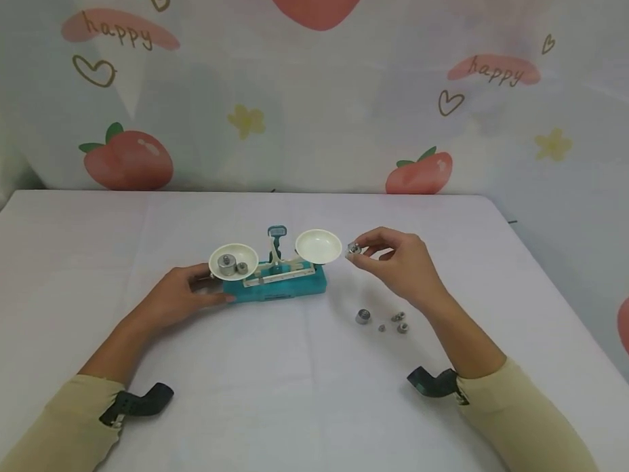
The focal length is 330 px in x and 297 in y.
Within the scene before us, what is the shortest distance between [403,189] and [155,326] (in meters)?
0.588

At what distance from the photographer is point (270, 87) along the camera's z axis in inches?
20.71

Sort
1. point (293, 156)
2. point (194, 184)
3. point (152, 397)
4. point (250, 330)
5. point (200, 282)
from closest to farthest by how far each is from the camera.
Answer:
point (152, 397) < point (250, 330) < point (200, 282) < point (293, 156) < point (194, 184)

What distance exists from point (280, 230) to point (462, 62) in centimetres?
44.4

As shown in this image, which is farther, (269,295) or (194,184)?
(194,184)

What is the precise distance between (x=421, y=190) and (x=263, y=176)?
37.0cm

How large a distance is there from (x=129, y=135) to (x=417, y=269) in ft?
1.890

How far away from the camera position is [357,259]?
0.431 metres

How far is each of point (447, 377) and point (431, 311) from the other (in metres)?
0.102

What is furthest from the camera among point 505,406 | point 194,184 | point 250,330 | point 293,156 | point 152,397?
point 194,184

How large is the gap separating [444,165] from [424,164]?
0.054m

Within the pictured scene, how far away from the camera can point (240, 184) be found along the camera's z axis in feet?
2.320

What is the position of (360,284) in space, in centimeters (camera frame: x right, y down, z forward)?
(7.9, 9.2, 56.1)

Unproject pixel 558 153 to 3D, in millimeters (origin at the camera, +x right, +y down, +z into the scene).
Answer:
(479, -180, 641)

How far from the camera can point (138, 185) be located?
676 millimetres

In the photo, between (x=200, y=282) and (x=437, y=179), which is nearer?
(x=200, y=282)

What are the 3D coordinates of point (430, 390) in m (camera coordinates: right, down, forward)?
(0.144, 0.212, 0.403)

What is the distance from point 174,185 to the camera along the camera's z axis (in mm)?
710

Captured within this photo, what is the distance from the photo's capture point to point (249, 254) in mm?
478

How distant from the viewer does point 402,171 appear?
0.705 m

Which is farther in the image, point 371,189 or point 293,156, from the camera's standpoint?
point 371,189

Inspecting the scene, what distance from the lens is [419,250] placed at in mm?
407

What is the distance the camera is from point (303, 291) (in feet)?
1.742
